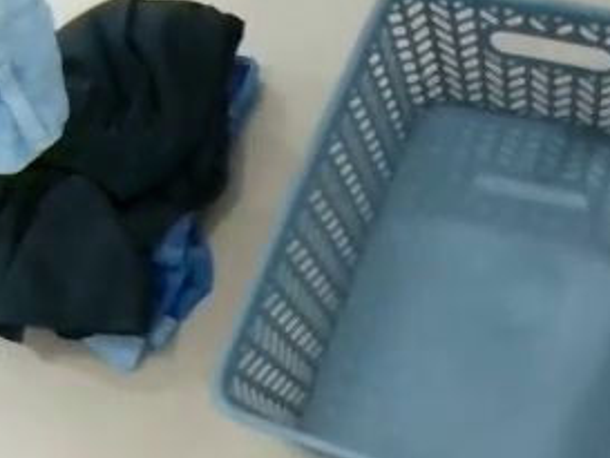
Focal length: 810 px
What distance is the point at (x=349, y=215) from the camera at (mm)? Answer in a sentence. The distance from the camera to the point at (x=349, y=215) is 536 mm.
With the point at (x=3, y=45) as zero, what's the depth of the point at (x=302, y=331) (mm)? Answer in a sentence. Relative to the camera, the point at (x=302, y=331) is deeper than the point at (x=3, y=45) by 83 mm.
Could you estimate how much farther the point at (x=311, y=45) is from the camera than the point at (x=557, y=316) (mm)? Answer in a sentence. The additional distance from the camera to the point at (x=311, y=45), beyond the point at (x=557, y=316), is 169 mm.
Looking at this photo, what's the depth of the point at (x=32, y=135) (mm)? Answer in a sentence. The estimated depth of the point at (x=32, y=135) from the camera is 456 mm.
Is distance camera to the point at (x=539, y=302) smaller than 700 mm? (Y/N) Y
